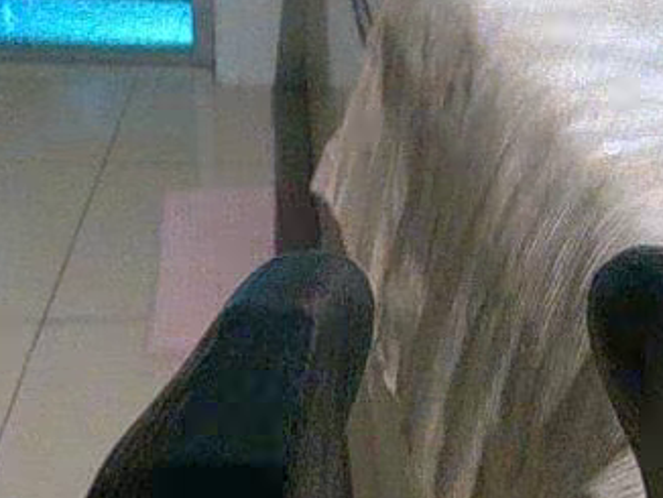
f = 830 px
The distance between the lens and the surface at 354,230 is 0.399 m.
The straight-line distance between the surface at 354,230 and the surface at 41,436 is 0.732 m.
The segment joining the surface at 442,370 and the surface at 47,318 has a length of 1.003 m.
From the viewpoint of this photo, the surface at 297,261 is 0.095 m away.
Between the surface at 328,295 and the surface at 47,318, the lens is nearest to the surface at 328,295.
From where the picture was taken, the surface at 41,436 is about 1.005 m away.
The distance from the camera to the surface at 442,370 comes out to 0.251 m.
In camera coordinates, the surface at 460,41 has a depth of 0.282 m.
